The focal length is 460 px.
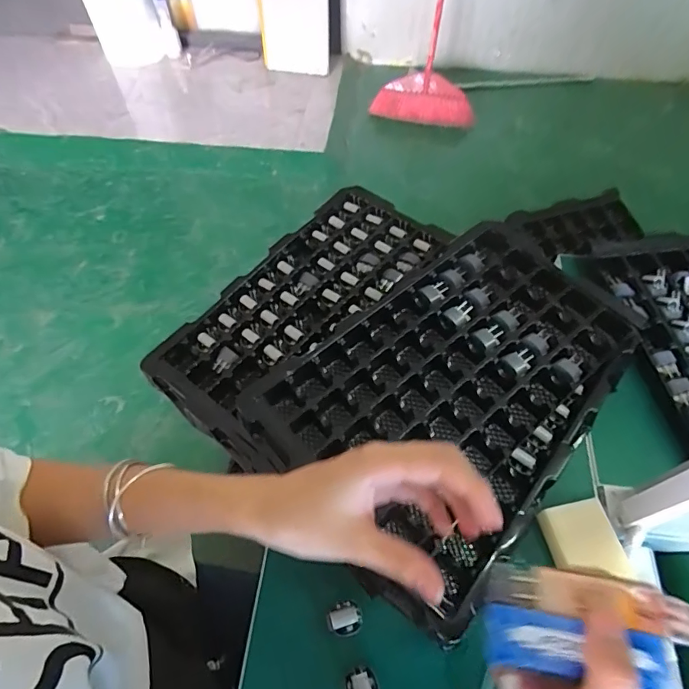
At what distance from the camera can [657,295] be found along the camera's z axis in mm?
519

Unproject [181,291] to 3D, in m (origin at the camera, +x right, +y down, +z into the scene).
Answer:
(-0.553, -0.180, 1.571)

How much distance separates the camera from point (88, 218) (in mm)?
1803

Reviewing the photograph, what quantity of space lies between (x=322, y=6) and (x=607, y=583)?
8.027 ft

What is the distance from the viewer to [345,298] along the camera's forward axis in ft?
1.717

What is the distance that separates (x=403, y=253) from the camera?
0.563m

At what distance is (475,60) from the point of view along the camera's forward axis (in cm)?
227.5

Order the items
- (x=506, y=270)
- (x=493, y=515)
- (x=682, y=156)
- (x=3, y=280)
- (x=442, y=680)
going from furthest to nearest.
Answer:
(x=682, y=156) > (x=3, y=280) > (x=506, y=270) > (x=442, y=680) > (x=493, y=515)

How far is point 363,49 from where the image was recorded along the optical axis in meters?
2.345

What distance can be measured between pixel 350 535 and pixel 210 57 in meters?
2.806

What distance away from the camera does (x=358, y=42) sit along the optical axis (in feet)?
7.503

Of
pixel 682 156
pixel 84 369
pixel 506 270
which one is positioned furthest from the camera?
pixel 682 156

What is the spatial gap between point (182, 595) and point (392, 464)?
33.2 centimetres

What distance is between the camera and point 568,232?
2.456 feet

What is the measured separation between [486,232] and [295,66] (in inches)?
88.14

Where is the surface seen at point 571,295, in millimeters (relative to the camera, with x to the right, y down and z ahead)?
(242, -53, 495)

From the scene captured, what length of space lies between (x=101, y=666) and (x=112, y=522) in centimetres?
9.0

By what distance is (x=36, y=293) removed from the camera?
1.589 metres

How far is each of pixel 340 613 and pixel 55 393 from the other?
1.317 m

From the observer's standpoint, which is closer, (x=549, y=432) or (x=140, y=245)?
(x=549, y=432)

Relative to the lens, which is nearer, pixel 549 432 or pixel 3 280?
pixel 549 432

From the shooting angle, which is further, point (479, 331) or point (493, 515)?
point (479, 331)

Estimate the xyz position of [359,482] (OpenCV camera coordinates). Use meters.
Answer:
(0.008, 0.077, 0.257)
